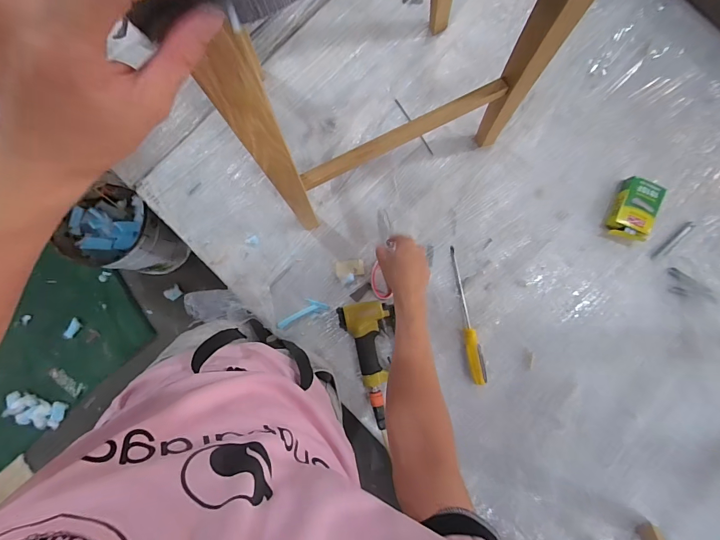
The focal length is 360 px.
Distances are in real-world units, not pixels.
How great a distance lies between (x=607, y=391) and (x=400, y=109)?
29.72 inches

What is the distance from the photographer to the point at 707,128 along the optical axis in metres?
0.807

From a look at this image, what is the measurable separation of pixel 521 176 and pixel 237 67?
27.79 inches

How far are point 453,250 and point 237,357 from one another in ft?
1.620

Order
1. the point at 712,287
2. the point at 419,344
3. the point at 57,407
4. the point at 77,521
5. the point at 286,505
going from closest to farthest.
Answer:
1. the point at 77,521
2. the point at 286,505
3. the point at 419,344
4. the point at 712,287
5. the point at 57,407

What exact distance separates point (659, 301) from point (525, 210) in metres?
0.357

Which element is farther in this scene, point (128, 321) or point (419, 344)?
point (128, 321)

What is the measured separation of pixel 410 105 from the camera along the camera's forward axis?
2.681 ft

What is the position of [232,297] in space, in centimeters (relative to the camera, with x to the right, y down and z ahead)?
(-27.3, 5.9, 77.1)

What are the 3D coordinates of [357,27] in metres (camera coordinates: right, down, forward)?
(-0.005, -0.552, 0.823)

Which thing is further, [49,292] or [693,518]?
[49,292]

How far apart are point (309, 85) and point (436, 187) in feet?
1.193

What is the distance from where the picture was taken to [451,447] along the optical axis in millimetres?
436

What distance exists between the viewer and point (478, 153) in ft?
2.628

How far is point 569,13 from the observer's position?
41.4 cm

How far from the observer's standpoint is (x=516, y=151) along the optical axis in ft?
2.629

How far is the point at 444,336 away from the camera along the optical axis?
773mm

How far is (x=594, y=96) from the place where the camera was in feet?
2.655

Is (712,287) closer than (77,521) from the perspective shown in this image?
No

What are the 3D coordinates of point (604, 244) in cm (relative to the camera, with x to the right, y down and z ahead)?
(53.2, -5.6, 78.8)

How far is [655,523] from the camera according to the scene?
2.557 feet

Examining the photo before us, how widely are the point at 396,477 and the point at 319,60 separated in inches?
32.50

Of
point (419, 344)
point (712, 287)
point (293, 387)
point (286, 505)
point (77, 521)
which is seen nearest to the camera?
point (77, 521)
